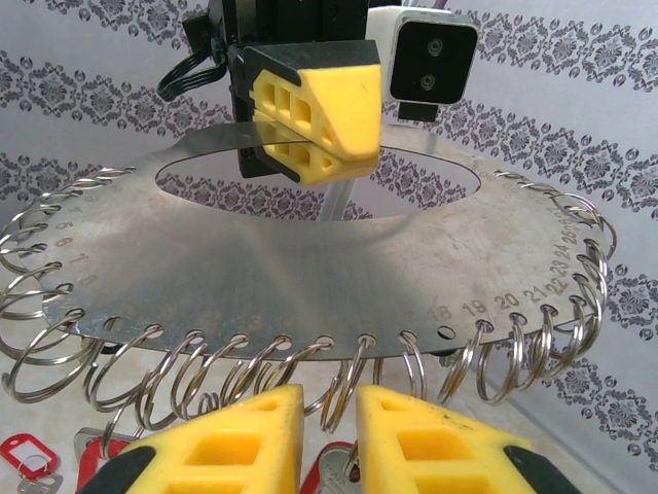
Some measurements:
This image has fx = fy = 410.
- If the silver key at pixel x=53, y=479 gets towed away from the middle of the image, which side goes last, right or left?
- Right.
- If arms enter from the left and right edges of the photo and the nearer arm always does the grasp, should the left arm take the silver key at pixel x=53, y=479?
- Yes.
